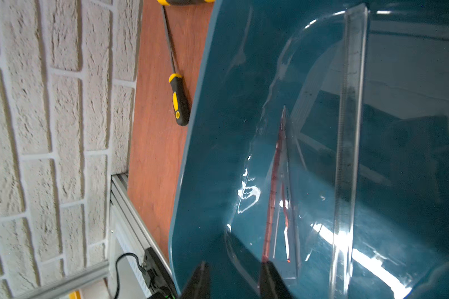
Query: What is the rulers near [346, 175]'s position relative to the fingertips, in the tool frame (cm)? Answer in a sentence.
Result: The TCP reaches the rulers near [346, 175] after a tool-frame translation of 6.9 cm right, 2.8 cm up and 4.6 cm forward.
